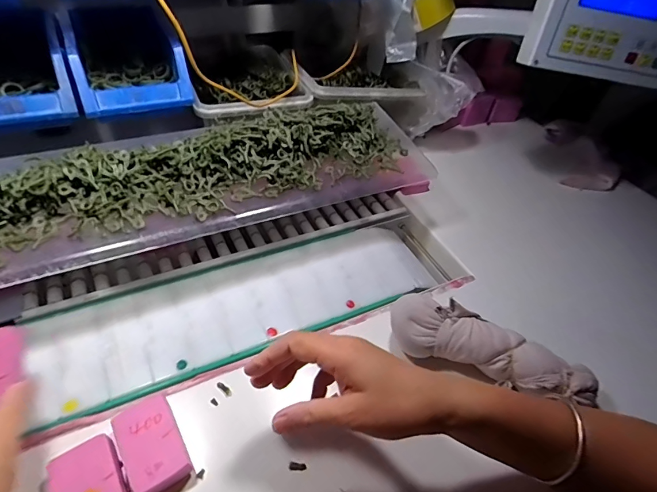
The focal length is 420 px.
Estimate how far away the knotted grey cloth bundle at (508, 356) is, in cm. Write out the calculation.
Edges: (390, 316), (599, 383)
Actual size ≈ 22.0 cm
Size in the image = sqrt((599 - 390)^2 + (383 - 316)^2) = 219 px
Depth = focal length * actual size / size in the image = 420 * 22.0 / 219 = 42.2 cm
